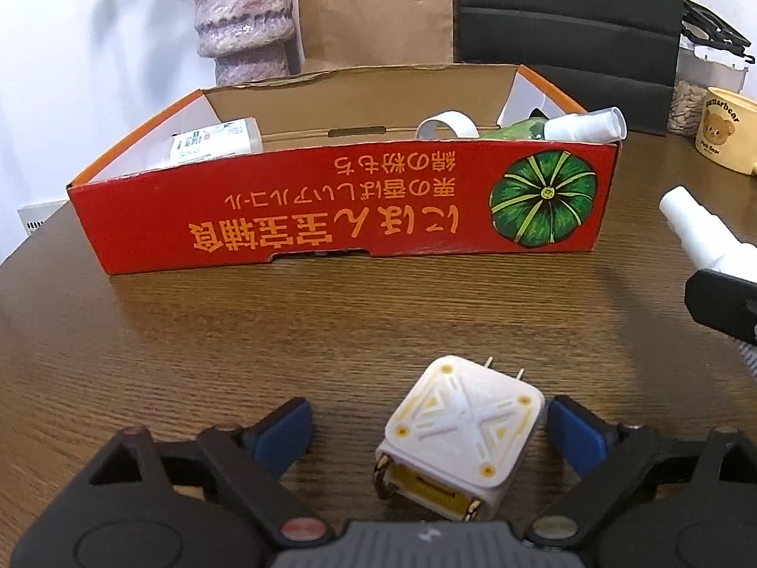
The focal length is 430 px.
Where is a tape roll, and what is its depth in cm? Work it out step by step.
Location: (450, 120)
Endpoints: (418, 125), (474, 124)
Apparent size = sqrt((474 - 418)^2 + (125 - 124)^2) = 56 px
Actual size ≈ 4.3 cm
Distance = focal length * actual size / apparent size = 430 * 4.3 / 56 = 33.0 cm
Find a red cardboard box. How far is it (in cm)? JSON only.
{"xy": [343, 208], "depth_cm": 21.8}
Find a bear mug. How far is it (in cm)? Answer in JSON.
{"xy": [737, 136], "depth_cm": 35.4}
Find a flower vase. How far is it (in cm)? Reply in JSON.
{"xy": [242, 9], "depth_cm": 39.0}
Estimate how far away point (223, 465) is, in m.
0.075
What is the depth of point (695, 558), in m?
0.045
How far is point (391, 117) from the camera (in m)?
0.402
